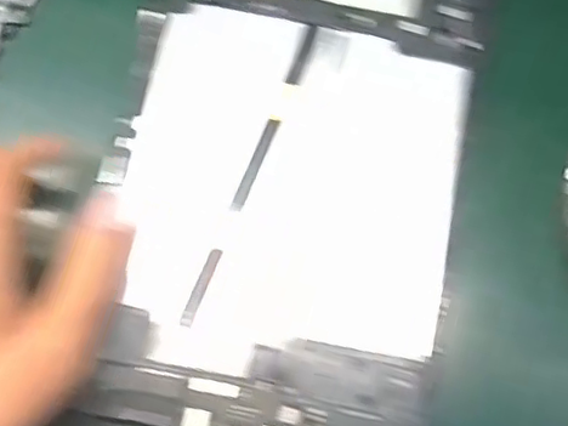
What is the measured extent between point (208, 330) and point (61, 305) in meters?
0.062

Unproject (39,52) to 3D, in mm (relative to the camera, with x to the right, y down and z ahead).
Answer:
(-116, -76, 346)

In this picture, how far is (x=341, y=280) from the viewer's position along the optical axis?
1.020 feet

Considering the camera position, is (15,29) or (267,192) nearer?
(267,192)

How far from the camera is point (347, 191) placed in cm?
31.9

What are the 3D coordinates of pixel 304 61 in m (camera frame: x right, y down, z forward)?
(0.009, -0.067, 0.322)

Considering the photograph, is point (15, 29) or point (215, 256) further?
point (15, 29)

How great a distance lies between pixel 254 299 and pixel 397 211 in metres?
0.072

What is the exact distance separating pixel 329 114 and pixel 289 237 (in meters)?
0.058

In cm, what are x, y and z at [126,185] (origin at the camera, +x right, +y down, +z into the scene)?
(-6.7, -1.2, 31.1)

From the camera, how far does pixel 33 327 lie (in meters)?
0.261

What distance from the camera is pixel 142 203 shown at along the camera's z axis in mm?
310

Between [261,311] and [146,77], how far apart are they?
0.115m

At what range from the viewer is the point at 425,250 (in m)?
0.311

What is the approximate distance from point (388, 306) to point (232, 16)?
0.144 m

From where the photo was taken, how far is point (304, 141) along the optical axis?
1.050ft

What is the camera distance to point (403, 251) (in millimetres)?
312

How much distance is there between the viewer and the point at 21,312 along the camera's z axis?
0.851ft

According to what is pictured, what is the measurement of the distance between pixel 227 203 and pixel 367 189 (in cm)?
6.1

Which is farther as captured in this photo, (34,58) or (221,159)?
(34,58)

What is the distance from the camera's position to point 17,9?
0.348 meters
